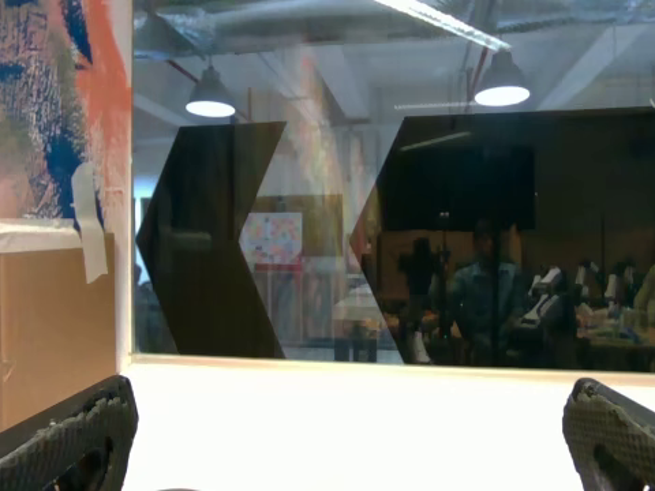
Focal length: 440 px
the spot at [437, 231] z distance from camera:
711 mm
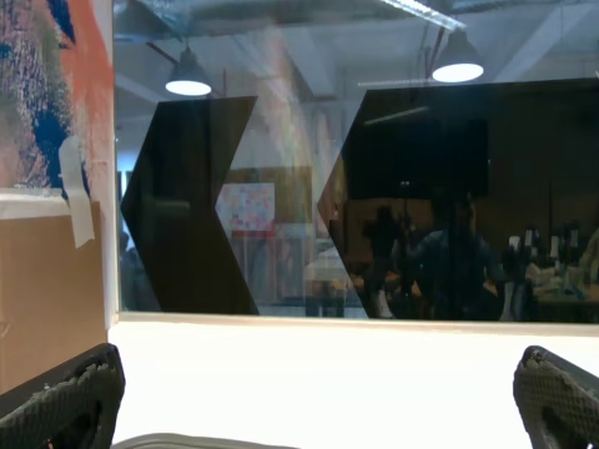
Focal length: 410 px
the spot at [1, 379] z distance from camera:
584 mm
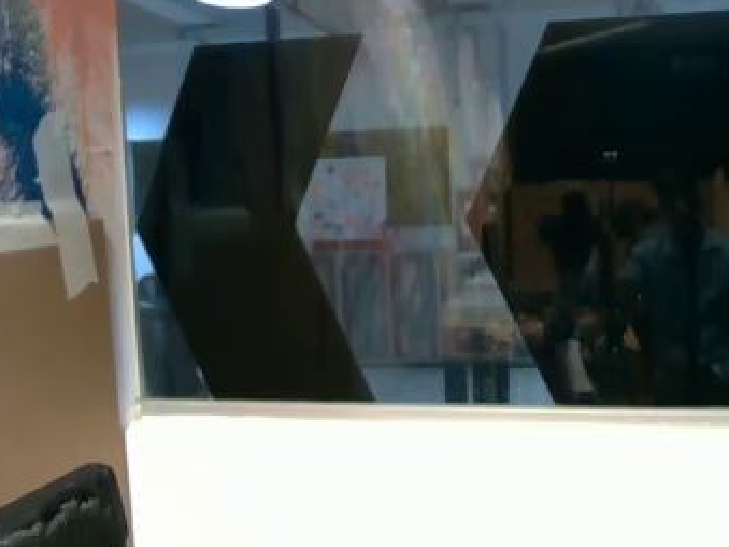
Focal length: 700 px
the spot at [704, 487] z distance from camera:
679 mm
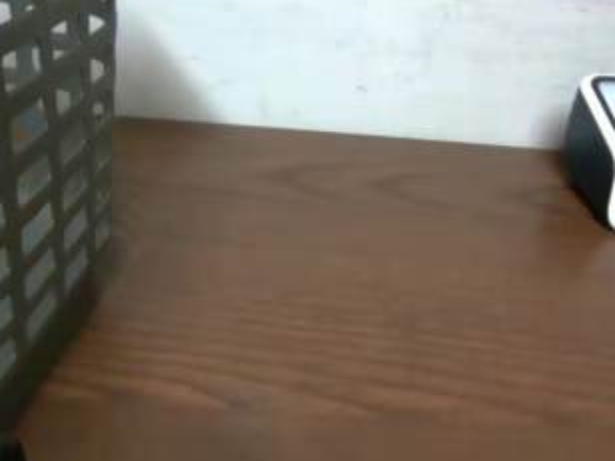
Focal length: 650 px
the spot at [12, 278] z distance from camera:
256 mm
